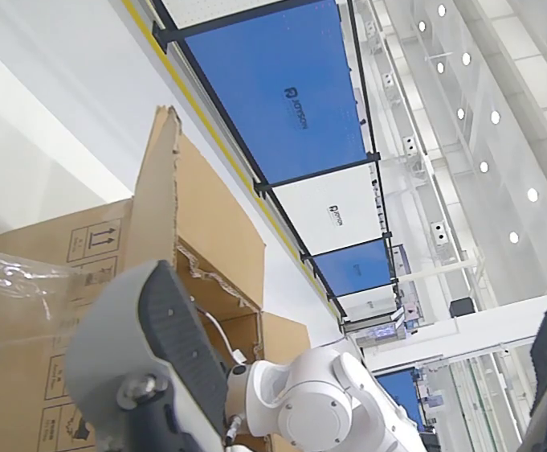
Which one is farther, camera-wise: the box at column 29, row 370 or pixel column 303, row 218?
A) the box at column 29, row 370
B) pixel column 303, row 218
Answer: B
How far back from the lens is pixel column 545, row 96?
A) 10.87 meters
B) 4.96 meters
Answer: B
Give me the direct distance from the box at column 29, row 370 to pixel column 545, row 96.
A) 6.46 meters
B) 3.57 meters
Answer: A
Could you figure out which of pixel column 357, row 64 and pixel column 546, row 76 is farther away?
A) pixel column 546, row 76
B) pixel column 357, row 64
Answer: A
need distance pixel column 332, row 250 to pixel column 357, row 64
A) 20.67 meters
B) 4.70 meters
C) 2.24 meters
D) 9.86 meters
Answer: C
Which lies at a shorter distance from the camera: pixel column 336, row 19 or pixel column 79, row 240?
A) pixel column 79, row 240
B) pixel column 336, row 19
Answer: A
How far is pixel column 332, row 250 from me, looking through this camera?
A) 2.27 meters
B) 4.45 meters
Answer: B
